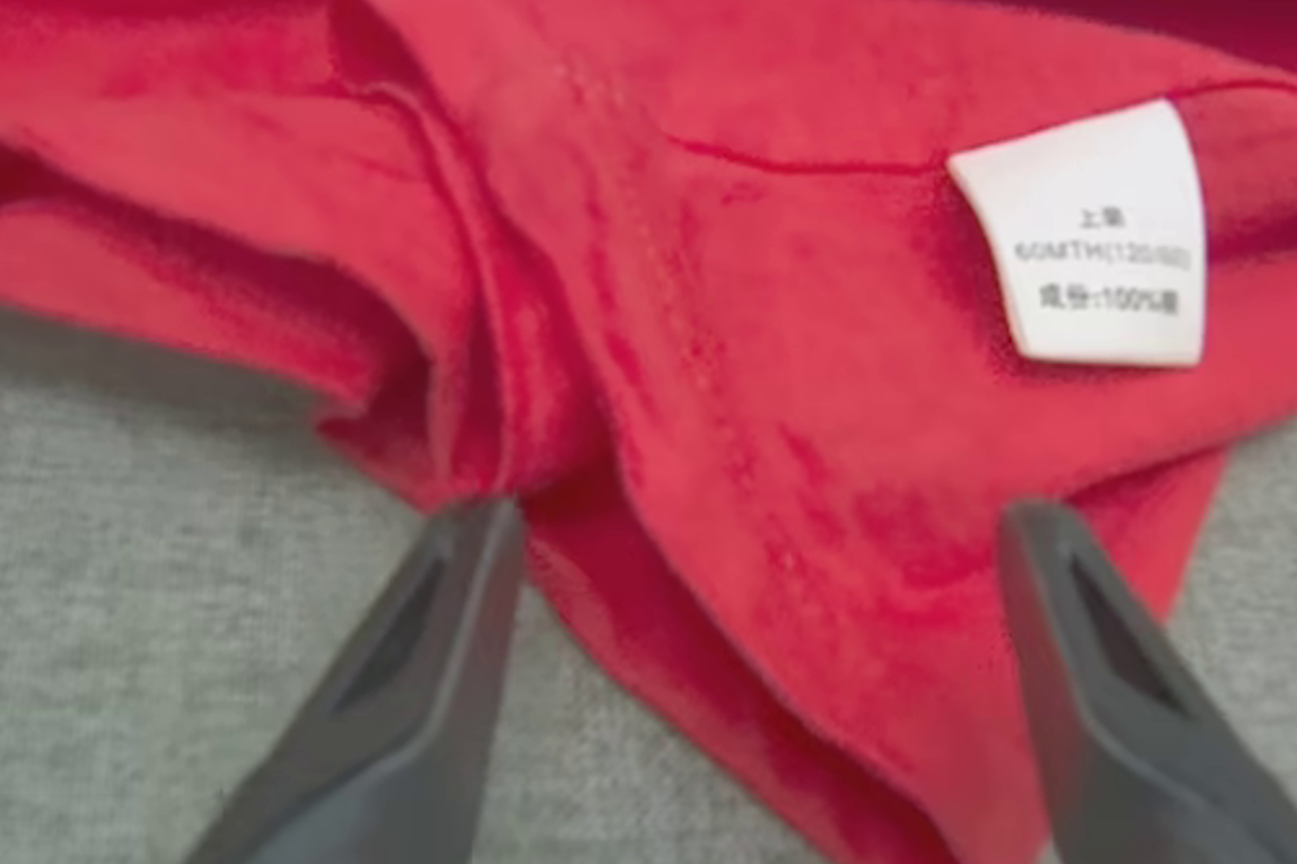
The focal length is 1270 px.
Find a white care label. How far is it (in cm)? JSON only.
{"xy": [1085, 198], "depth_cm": 13.5}
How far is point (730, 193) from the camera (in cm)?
13.6
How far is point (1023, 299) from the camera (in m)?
0.130
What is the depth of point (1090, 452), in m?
0.130
